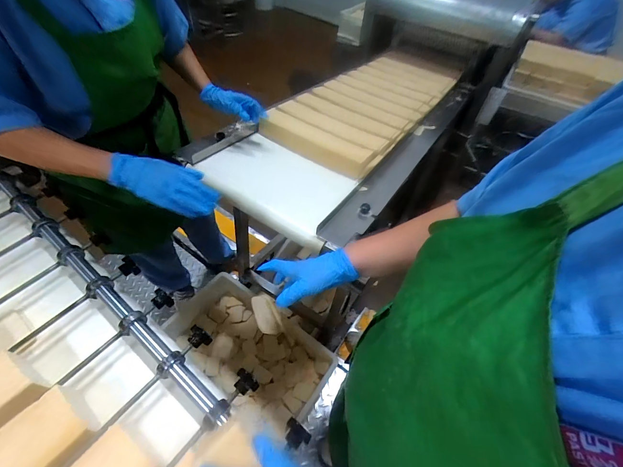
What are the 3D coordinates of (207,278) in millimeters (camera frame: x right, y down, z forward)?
(-541, 238, 1592)

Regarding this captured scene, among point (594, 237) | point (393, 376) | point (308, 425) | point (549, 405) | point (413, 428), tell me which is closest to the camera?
point (549, 405)

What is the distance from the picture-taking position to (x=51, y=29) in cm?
48.9

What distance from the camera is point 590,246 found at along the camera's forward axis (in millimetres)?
186

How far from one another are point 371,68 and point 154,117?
95.2 cm

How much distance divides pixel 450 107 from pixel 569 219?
1.303m

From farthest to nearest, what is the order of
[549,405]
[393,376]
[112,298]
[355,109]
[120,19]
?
[355,109], [120,19], [112,298], [393,376], [549,405]

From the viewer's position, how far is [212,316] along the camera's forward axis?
1395 millimetres

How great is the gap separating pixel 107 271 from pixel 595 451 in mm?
692

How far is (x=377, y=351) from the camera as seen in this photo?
0.321m

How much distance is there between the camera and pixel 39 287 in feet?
1.711

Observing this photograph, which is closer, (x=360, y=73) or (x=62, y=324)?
(x=62, y=324)

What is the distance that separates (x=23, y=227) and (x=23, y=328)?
221 mm

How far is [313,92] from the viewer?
3.514 feet

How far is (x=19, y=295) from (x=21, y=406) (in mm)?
199

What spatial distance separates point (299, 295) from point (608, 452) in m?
0.363

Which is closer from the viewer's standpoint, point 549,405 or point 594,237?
point 549,405

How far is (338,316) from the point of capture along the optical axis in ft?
4.512

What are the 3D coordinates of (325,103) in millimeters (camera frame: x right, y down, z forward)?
(47, -449, 1044)

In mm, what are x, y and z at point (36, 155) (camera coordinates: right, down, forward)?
(-448, -127, 494)

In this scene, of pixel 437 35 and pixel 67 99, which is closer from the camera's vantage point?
pixel 67 99

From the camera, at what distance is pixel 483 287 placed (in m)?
0.231

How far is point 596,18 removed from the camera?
1.934 m
